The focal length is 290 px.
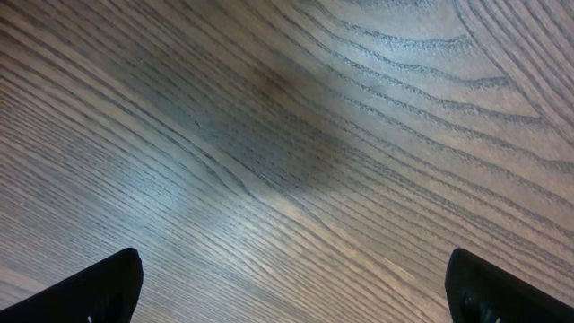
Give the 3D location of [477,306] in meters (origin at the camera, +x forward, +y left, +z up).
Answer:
(0.075, -0.049, -0.038)

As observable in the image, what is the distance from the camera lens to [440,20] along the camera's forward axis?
0.135 metres

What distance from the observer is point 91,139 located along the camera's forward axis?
15.8 centimetres

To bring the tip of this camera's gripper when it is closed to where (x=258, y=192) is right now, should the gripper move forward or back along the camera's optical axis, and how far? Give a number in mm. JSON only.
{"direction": "forward", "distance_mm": 77}

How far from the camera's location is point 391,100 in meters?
0.150

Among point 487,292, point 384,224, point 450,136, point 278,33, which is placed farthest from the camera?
point 384,224

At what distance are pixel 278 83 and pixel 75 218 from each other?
15.1cm

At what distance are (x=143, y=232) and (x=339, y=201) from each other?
4.90 inches

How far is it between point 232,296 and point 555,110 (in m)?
0.226

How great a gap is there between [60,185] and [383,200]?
7.53 inches

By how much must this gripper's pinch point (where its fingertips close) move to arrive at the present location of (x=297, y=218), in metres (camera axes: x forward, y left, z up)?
(0.084, -0.006, -0.001)

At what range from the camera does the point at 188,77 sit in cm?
14.5

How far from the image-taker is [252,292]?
0.676 feet

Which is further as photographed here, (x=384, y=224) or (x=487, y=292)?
(x=384, y=224)

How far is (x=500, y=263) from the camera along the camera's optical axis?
0.645 feet

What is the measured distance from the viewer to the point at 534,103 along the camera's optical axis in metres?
0.151

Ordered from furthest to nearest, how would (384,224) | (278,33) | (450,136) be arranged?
(384,224) > (450,136) > (278,33)

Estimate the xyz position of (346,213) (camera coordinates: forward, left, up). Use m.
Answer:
(0.178, -0.035, -0.031)

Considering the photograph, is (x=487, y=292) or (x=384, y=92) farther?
(x=384, y=92)

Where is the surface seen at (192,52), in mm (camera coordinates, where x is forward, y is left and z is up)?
(140, 46, 53)

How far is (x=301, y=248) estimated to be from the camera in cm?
19.0

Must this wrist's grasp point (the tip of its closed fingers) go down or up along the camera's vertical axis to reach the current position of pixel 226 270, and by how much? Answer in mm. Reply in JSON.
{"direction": "down", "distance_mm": 40}

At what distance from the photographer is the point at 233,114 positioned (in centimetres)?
15.3

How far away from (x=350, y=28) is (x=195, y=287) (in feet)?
0.626

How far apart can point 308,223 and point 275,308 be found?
7.9cm

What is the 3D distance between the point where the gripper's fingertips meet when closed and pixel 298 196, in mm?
79
